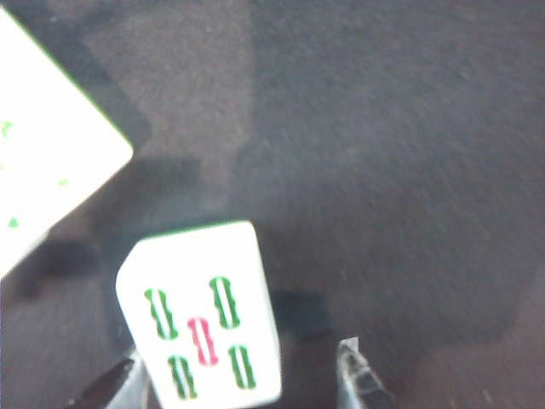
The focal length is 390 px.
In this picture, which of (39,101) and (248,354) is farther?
(248,354)

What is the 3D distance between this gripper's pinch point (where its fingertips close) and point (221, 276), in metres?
0.02

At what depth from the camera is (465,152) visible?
0.11m

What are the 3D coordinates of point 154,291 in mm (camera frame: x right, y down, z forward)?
(-30, 21, 93)

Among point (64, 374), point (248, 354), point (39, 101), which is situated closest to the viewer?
point (39, 101)

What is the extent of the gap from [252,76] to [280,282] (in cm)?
6.1

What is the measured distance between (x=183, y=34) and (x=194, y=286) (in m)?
0.06

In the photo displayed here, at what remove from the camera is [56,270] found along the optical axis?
0.12m

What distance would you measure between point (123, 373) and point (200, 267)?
1.07 inches

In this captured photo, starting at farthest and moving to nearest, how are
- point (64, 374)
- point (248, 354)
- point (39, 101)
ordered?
1. point (64, 374)
2. point (248, 354)
3. point (39, 101)

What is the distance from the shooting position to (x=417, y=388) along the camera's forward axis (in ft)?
0.45

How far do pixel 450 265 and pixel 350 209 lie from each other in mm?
37

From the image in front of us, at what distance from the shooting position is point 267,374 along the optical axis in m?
0.10

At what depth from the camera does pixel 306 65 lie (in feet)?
0.32

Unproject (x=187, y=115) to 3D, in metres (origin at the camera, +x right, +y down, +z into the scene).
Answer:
(-0.024, -0.023, 0.101)

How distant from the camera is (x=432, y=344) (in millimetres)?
130

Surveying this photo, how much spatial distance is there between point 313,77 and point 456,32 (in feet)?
0.12

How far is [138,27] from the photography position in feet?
0.31

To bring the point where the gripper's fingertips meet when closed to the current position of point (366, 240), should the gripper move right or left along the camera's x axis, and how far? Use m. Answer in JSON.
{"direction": "right", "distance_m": 0.035}

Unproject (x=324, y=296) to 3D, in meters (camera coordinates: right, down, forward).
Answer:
(0.014, 0.029, 0.122)

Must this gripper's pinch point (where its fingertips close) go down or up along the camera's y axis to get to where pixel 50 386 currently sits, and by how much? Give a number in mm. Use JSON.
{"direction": "down", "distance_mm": 23}

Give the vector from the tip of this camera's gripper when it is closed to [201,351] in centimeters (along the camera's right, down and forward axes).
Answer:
(-1.1, -0.1, 0.4)

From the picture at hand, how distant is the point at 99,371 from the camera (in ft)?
0.42

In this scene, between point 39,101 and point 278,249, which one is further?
point 278,249

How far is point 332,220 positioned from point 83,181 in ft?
0.21

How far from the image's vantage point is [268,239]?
11.4 cm

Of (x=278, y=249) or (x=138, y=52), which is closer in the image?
(x=138, y=52)
